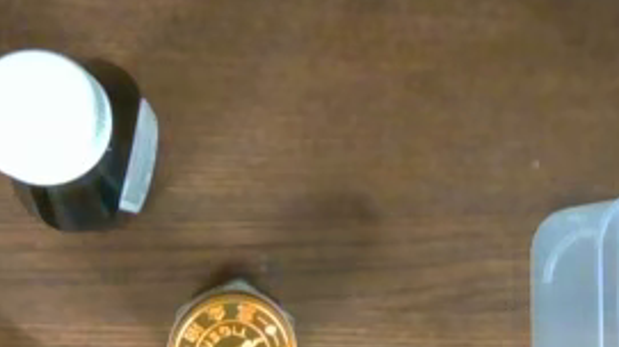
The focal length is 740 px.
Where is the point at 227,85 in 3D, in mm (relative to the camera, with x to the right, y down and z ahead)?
(-31, -34, 291)

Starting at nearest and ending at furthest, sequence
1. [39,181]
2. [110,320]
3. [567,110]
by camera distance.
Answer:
[39,181], [110,320], [567,110]

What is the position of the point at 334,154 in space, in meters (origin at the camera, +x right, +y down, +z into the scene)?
(0.010, -0.008, 0.292)

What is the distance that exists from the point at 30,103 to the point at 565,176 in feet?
0.698

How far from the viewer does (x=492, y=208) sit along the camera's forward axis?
11.67 inches

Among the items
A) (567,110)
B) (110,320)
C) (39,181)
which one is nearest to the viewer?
(39,181)

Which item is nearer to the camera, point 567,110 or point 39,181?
point 39,181

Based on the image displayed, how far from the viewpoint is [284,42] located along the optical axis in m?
0.294

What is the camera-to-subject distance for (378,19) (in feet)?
0.981

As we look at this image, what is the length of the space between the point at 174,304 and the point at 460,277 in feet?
0.365

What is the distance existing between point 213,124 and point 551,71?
14.0 cm

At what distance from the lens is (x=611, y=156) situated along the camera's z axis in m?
0.303

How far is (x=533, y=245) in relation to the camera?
0.974ft

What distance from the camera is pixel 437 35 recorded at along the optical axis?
0.987ft

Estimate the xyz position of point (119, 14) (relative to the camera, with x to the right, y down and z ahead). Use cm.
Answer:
(-7.2, -6.0, 28.9)

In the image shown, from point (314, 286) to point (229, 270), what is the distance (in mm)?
33

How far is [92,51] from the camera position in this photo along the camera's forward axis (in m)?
0.287

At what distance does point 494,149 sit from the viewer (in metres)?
0.299

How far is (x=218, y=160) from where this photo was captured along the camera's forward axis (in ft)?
0.943

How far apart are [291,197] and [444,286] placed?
0.230 ft

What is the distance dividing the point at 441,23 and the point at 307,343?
13.9 centimetres

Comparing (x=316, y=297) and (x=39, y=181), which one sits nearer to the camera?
(x=39, y=181)
